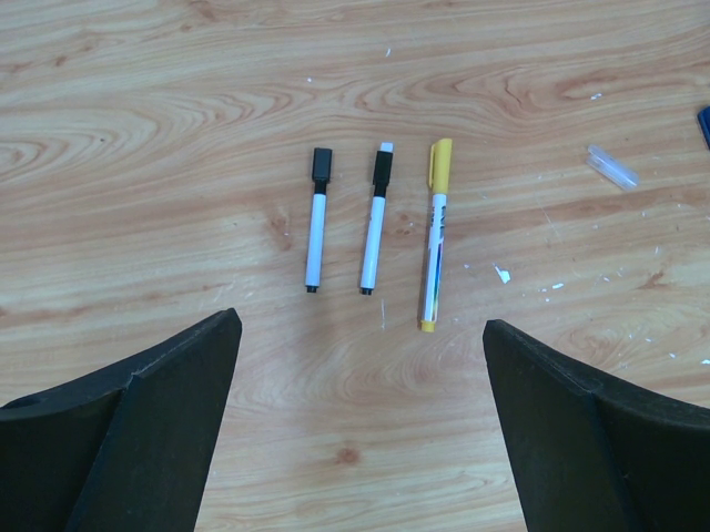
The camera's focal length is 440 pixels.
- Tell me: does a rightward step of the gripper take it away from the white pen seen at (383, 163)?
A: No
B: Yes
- A
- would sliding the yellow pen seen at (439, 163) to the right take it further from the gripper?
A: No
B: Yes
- B
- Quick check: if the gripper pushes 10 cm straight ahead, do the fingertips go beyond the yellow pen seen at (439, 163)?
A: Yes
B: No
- B
